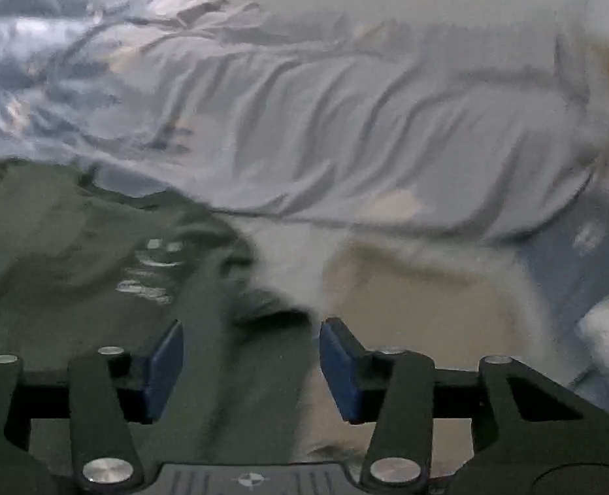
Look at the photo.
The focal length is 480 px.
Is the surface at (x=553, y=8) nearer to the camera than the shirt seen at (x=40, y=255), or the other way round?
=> It's the shirt seen at (x=40, y=255).
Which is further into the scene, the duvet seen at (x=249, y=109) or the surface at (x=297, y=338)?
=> Farther: the duvet seen at (x=249, y=109)
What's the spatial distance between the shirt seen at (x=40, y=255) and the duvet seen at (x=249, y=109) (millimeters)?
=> They're about 568 millimeters apart.
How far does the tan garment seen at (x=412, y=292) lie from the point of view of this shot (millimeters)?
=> It's roughly 649 millimeters from the lens.
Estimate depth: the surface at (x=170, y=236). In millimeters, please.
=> Roughly 611 millimeters from the viewpoint.
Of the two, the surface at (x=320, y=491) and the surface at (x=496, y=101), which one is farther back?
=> The surface at (x=496, y=101) lies farther out.
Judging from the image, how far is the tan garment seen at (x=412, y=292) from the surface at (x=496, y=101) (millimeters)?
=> It's about 526 millimeters.
